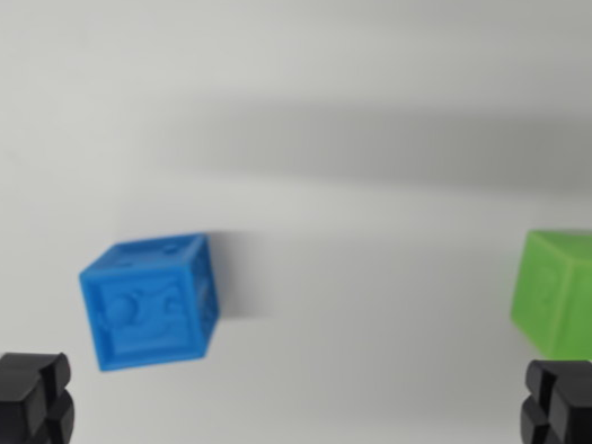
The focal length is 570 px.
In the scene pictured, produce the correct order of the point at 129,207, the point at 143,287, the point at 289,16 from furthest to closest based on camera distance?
the point at 129,207
the point at 289,16
the point at 143,287

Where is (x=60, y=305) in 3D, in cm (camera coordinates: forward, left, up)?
(33.9, 13.7, -4.9)

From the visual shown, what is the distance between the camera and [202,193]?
32.3cm

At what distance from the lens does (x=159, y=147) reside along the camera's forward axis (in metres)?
0.317

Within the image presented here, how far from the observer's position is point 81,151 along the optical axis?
0.318 metres

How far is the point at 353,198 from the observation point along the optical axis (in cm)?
32.3

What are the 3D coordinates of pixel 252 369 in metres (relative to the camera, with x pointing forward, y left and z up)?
(0.347, 0.027, -0.089)

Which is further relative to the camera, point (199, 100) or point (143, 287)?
point (199, 100)

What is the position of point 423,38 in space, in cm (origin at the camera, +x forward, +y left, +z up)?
(30.0, -6.7, 9.7)

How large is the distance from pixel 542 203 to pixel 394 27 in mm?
129

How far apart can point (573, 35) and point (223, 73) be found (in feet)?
0.609

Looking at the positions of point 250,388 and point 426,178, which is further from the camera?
point 250,388

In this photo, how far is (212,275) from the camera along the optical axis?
32.9 cm

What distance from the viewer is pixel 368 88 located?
0.308 m

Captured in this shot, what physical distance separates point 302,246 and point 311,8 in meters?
0.129

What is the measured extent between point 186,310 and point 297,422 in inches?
4.81

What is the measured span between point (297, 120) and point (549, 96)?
0.137 meters

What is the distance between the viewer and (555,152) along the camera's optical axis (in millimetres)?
315

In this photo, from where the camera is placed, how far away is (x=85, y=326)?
342mm

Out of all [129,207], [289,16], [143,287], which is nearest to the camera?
[143,287]

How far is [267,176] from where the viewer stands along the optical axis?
32.0cm

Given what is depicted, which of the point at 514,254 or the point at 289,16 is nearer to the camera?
the point at 289,16

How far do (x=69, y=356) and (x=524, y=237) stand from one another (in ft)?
0.908
